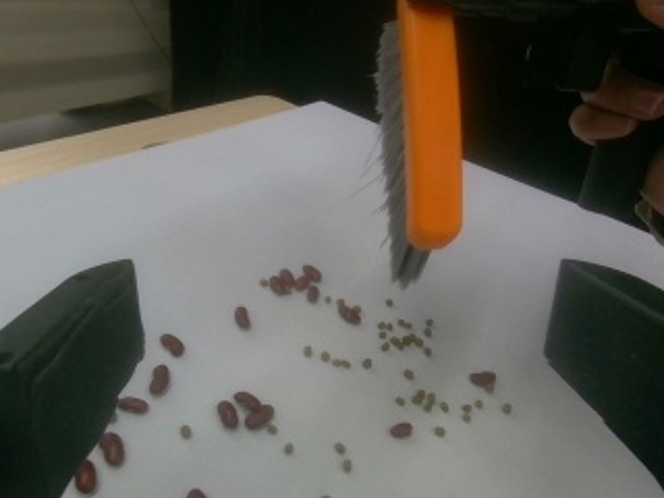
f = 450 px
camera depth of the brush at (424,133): 18 centimetres
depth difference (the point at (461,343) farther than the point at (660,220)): 6 centimetres
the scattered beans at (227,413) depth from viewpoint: 22 centimetres
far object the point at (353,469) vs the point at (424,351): the point at (424,351)
